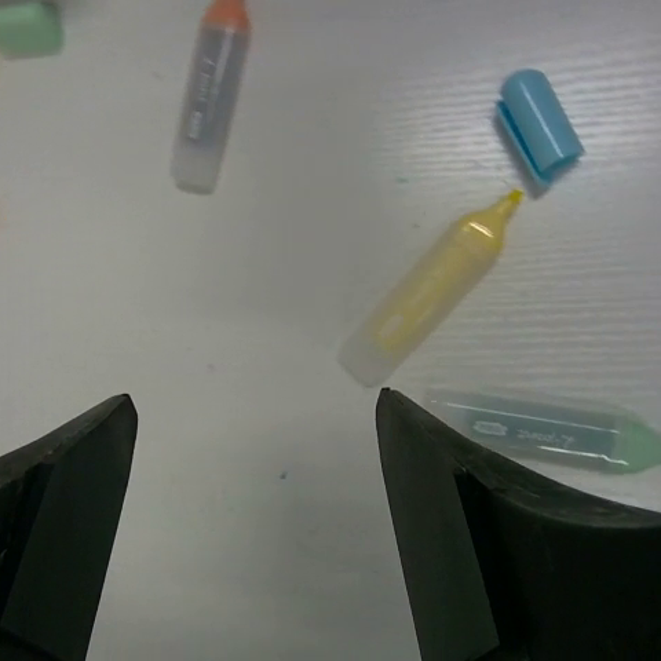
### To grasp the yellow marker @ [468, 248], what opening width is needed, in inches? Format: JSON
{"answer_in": 1.0}

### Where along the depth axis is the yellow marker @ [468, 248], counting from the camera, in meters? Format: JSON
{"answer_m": 0.237}

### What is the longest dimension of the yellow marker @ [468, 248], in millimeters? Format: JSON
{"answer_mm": 109}

